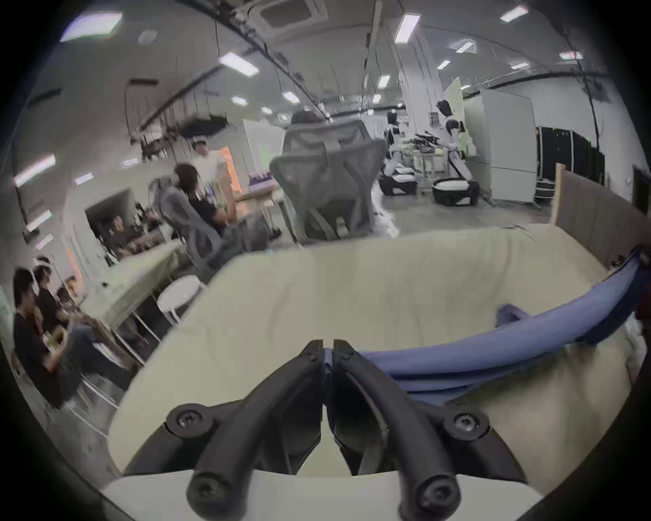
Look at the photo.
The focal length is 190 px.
Range to point (454, 129)? Measure in m. Answer: about 1.77 m
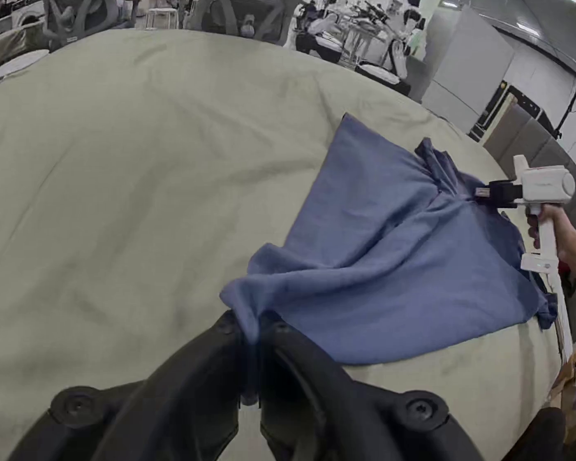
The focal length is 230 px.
Range to point (401, 72)? Measure in m. Answer: about 2.26 m
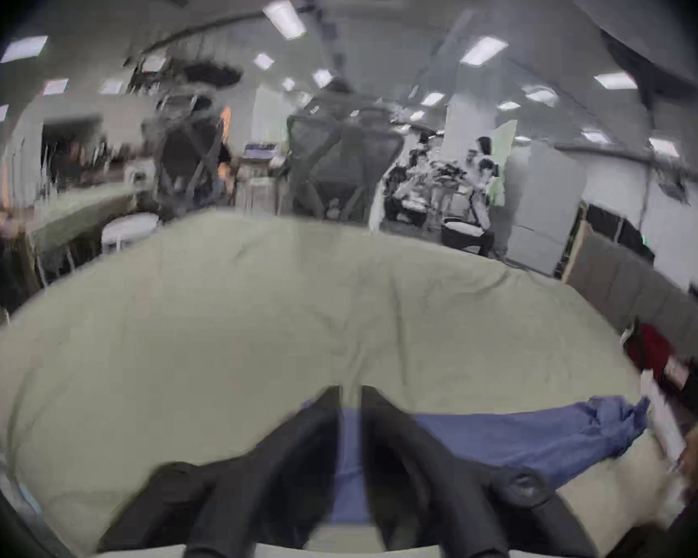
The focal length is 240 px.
Range to point (180, 180)? Measure in m. Answer: about 1.02 m
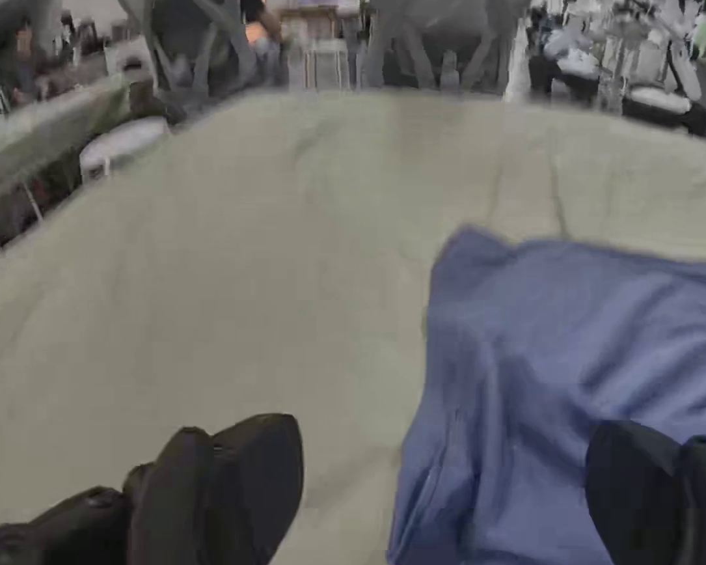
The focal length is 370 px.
Range to point (471, 492)? Measure in m. Answer: about 0.20 m
